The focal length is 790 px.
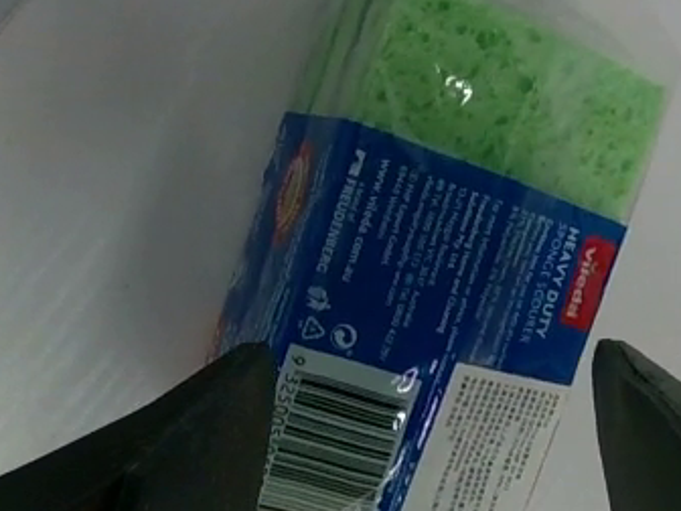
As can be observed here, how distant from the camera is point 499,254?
0.537 feet

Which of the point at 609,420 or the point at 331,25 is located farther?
the point at 331,25

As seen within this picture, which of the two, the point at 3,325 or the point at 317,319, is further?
the point at 3,325

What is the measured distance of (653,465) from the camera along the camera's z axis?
0.341 feet

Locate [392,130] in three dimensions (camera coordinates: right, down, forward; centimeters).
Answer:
(1.0, -2.4, 15.5)

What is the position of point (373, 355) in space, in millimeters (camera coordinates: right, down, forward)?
(7, 20, 160)

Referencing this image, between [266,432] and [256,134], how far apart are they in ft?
0.303

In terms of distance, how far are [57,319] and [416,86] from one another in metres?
0.111

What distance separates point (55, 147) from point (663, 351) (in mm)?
202

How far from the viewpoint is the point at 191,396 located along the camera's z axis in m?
0.115

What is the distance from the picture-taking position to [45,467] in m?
0.092

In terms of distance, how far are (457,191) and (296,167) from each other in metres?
0.039

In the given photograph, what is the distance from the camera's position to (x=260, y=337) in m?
0.161

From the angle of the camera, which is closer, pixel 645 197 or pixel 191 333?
pixel 191 333

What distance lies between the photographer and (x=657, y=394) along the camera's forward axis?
0.107 metres

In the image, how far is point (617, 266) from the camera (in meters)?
0.253

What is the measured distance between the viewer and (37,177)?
199mm

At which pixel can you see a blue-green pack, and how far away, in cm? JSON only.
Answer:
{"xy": [459, 242], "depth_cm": 16.1}
